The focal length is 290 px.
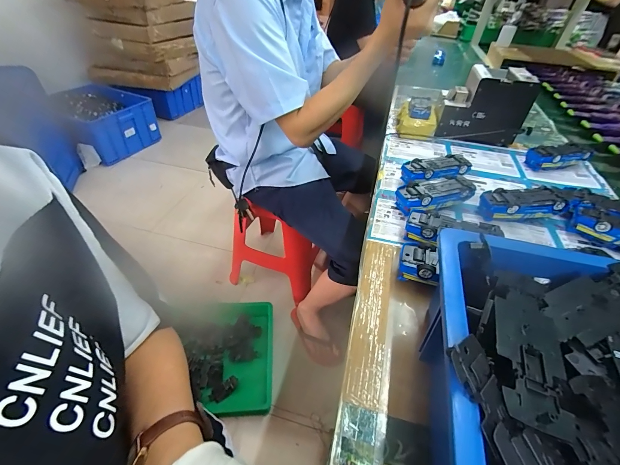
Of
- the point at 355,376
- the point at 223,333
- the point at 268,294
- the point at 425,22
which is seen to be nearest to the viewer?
the point at 355,376

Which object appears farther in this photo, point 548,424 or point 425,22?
point 425,22

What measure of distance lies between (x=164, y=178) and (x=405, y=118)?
1.616 meters

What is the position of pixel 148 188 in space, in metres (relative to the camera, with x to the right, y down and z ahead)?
(-0.981, -0.269, 1.778)

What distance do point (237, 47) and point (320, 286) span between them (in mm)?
664

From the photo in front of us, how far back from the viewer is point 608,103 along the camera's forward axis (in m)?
0.953

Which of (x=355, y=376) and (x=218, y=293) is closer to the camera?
(x=355, y=376)

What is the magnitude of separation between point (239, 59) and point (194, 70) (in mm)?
2056

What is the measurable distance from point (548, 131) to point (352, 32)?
1.023m

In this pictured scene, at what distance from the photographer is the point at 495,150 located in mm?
711

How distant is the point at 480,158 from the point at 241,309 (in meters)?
0.937

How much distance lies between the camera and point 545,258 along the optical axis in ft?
0.941

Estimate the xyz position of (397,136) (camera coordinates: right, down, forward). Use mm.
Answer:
(220, -240, 737)

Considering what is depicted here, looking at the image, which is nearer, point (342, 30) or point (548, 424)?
point (548, 424)

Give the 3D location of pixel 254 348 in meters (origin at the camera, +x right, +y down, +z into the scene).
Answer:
(-0.196, 0.413, 1.043)

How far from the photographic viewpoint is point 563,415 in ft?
0.627

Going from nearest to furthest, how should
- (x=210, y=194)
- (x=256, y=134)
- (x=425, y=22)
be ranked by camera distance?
(x=425, y=22)
(x=256, y=134)
(x=210, y=194)

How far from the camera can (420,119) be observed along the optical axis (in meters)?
0.712

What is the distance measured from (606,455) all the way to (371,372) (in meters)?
0.175

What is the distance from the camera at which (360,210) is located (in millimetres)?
1208

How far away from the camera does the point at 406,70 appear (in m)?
1.416

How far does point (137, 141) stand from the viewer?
203.4cm

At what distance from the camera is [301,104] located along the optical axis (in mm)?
625
